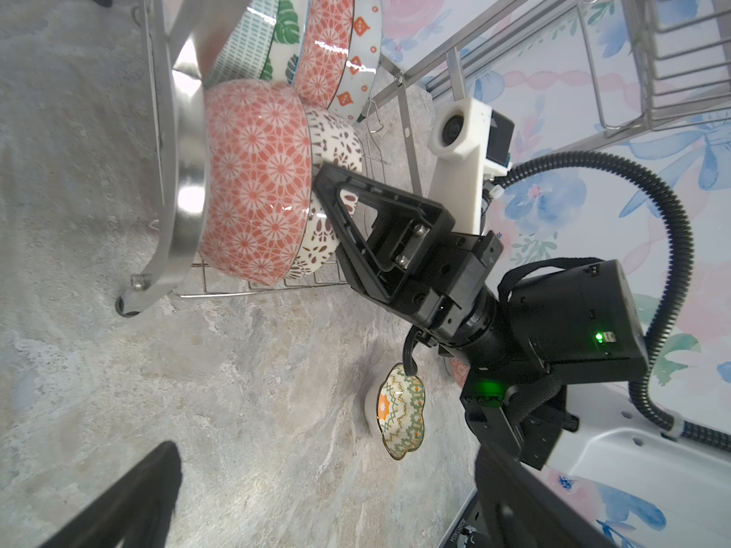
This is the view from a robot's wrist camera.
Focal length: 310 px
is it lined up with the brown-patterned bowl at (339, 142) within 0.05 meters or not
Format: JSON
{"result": false}

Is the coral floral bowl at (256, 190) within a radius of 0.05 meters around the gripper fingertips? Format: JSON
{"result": false}

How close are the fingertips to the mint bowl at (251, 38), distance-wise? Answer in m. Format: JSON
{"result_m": 0.208}

